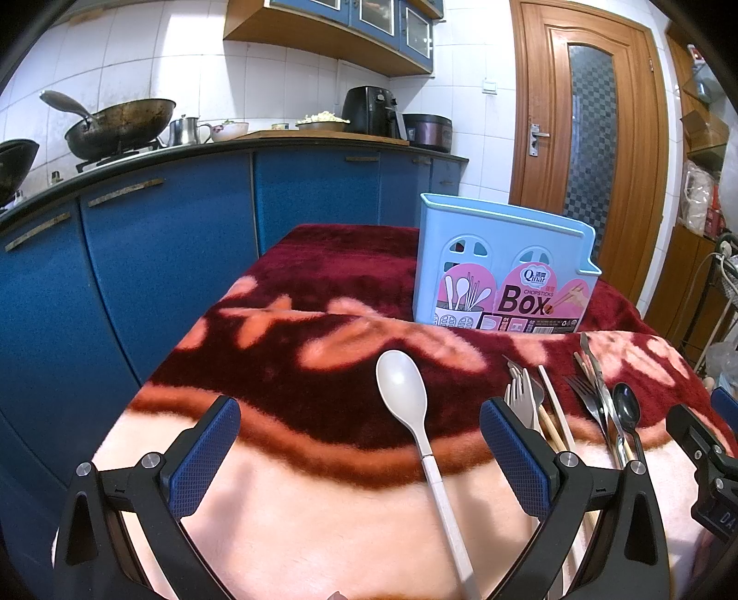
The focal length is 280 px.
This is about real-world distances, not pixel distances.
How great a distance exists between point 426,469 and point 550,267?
0.192 m

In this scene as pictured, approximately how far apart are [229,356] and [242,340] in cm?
2.1

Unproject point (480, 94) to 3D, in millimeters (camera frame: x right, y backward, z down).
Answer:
(630, -1081, -1184)

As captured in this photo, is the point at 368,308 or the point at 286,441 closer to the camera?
the point at 286,441

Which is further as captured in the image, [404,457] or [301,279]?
[301,279]

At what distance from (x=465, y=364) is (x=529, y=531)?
0.418 feet

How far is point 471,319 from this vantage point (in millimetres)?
242

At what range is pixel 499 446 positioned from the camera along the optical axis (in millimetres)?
89

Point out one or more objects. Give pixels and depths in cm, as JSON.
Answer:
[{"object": "white spoon", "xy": [402, 393], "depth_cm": 16.4}]

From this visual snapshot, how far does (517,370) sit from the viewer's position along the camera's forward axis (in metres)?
0.185

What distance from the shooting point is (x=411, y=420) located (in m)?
0.146

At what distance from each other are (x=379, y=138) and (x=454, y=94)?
909mm

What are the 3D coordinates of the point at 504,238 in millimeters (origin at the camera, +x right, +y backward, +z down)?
(112, -199, -61)

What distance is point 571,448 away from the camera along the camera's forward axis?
12.3cm

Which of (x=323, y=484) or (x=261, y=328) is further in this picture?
(x=261, y=328)

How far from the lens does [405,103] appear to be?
4.450 ft

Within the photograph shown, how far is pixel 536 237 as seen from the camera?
0.193m

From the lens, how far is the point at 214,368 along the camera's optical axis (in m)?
0.188
